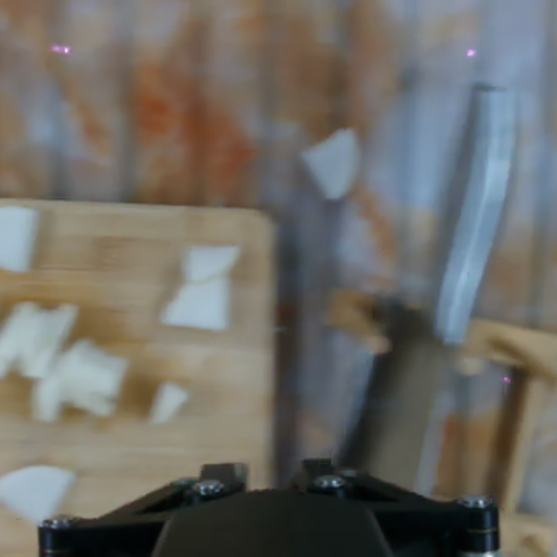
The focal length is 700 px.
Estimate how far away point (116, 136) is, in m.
0.403
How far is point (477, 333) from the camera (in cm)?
40.5
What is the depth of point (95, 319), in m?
0.397
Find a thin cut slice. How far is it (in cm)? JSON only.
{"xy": [198, 310], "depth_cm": 39.2}
